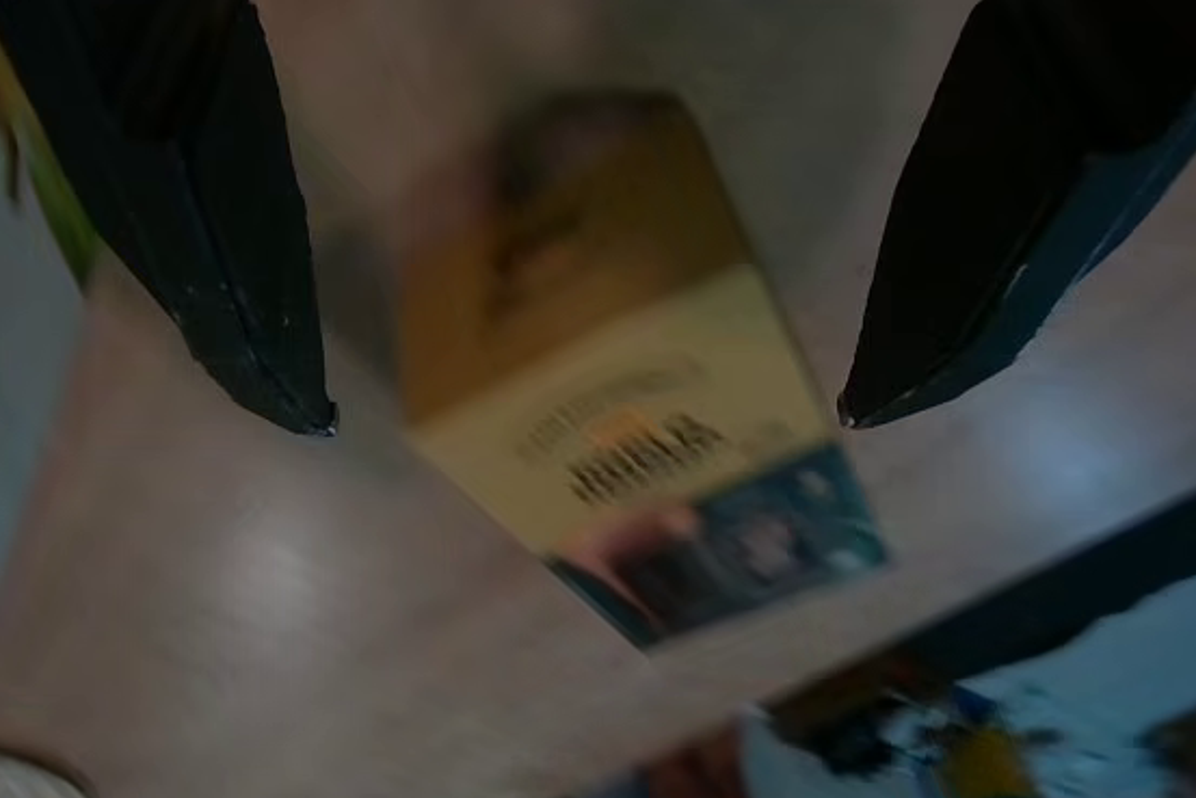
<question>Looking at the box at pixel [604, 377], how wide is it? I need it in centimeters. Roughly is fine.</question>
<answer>8 cm</answer>
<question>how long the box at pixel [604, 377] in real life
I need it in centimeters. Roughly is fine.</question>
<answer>16 cm</answer>
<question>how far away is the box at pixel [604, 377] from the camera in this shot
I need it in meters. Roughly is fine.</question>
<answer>0.19 m</answer>
